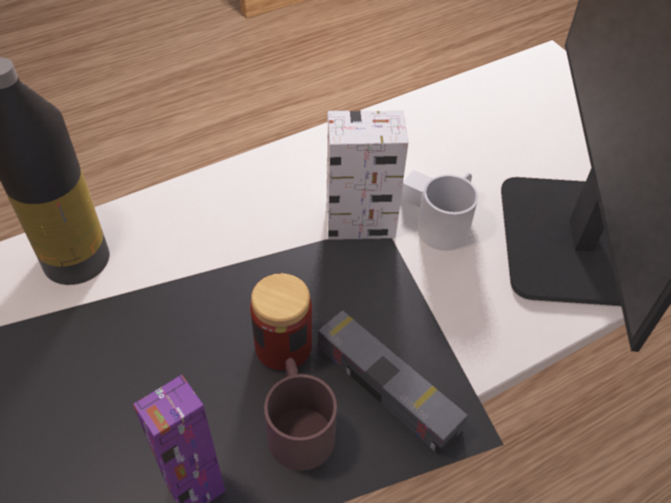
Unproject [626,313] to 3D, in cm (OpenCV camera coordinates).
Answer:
(30.5, 6.5, 76.1)

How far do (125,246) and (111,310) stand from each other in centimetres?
10.6

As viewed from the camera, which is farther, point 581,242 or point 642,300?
point 581,242

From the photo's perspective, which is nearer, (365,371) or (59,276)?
(365,371)

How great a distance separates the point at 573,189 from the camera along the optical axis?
1.06 metres

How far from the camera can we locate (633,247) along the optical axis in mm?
754

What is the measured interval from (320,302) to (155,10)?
197.2cm

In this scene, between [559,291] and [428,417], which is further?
[559,291]

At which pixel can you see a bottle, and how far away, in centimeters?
[48, 184], 80.8 centimeters

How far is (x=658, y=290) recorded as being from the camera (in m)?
0.69

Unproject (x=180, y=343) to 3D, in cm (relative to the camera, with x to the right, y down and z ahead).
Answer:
(-19.0, 11.3, 89.2)

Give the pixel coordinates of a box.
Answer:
(392,381)

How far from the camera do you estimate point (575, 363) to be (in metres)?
1.70

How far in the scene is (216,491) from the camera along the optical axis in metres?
0.76

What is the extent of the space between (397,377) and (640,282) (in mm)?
278

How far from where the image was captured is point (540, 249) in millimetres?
987

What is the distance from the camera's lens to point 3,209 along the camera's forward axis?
196.5cm

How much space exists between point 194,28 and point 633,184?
2041 mm

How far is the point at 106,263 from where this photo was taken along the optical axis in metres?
0.96
